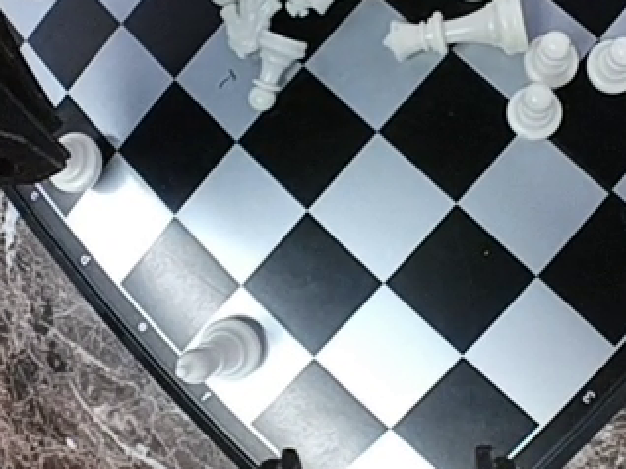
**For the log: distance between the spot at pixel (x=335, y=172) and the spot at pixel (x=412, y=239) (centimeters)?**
3.0 centimeters.

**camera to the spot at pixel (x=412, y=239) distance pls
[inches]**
7.7 inches.

